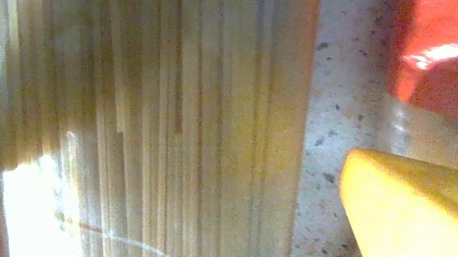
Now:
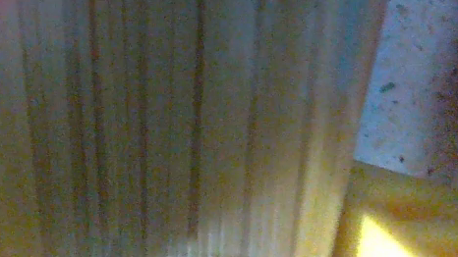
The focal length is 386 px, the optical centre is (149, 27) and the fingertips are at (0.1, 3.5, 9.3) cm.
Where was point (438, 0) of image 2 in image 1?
out of view
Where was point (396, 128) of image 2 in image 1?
[331, 81]
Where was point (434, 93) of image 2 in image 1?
[358, 51]
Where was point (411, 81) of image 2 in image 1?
[340, 41]
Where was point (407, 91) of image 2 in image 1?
[337, 49]
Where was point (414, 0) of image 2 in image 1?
out of view
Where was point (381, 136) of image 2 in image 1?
[320, 88]
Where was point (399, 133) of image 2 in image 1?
[334, 85]
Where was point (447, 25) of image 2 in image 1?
out of view
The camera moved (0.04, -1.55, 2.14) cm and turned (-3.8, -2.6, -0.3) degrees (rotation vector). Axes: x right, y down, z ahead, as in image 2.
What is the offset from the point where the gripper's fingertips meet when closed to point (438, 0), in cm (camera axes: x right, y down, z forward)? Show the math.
Same point in image 1: out of view, so can't triangulate
Depth: about 8.2 cm
Right of the camera = (x - centre x) * depth / focal length = (438 - 149) * 8.2 / 386 = 6.1 cm
Down from the camera = (y - centre y) * depth / focal length = (0 - 27) * 8.2 / 386 = -0.6 cm
Offset = (right, down, depth) - fingertips = (6.1, -0.6, 8.2) - (0.1, 3.5, 9.3) = (6.0, -4.1, -1.1) cm
Between the fingers? no
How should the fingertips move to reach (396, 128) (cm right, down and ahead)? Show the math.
Same point in image 1: (331, 81)
Lens distortion: small
With the camera's turn undone = (331, 81) rotated by (3.8, 2.6, 0.3) degrees = (351, 57)
Disparity in y = 57 - 128 = -71 px
Pixels from centre = 57 - 27 = 30 px
Depth = (focal length * move down - pixels from centre * move ahead) / disparity = (386 * (-1.55) - 30 * 2.14) / (-71) = (-598.3 - 64.2) / (-71) = -662.5 / (-71) = 9.3 cm
Right of the camera = (x - centre x) * depth / focal length = (396 - 149) * 9.3 / 386 = 6.0 cm
Down from the camera = (y - centre y) * depth / focal length = (128 - 27) * 9.3 / 386 = 2.4 cm
Offset = (right, down, depth) - fingertips = (6.0, 2.4, 9.3) - (0.1, 3.5, 9.3) = (5.9, -1.1, 0.0) cm
Between the fingers? no
